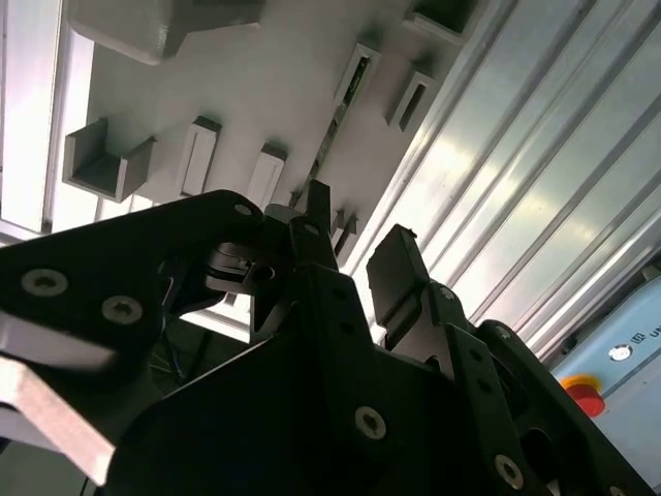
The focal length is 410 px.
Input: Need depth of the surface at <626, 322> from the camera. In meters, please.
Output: 0.307
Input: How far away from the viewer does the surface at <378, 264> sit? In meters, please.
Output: 0.154
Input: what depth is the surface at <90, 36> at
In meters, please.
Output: 0.122
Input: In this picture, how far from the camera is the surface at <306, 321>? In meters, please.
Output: 0.085
